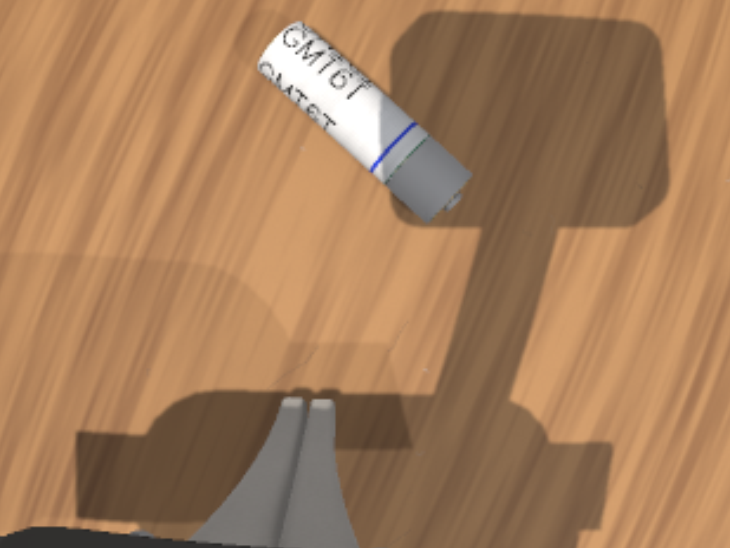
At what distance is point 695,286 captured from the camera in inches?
6.69

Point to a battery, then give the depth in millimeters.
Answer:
(365, 121), 155 millimeters

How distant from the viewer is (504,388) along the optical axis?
0.551ft

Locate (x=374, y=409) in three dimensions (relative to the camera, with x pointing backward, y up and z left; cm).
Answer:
(-16.7, -3.0, -0.2)

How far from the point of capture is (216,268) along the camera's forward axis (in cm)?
16.7

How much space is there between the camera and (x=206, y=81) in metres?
0.169

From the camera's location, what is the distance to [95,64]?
16.9 centimetres

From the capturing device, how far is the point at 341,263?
0.168 metres

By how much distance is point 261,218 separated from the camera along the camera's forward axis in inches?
6.62

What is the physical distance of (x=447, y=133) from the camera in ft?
0.557
